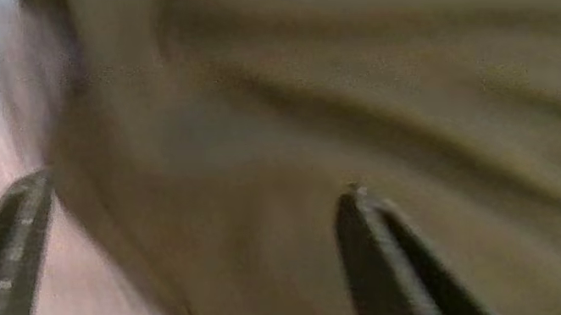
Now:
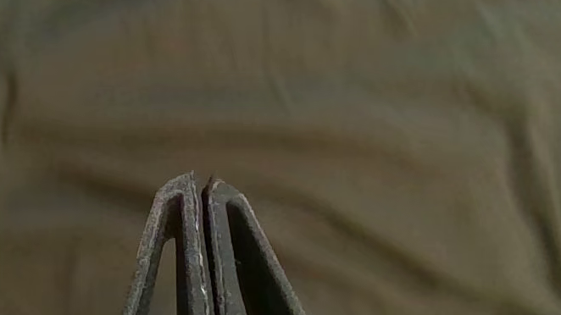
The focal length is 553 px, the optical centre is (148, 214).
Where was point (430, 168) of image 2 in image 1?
out of view
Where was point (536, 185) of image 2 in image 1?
out of view
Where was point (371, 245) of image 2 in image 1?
out of view
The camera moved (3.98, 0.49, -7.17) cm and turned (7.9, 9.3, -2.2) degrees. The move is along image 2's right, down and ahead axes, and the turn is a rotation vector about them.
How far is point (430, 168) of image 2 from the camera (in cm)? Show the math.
Match in image 1: out of view, so can't triangulate
Depth by eye ≈ 32.4 cm
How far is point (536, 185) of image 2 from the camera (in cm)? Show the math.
Match in image 1: out of view, so can't triangulate
Depth by eye ≈ 35.7 cm
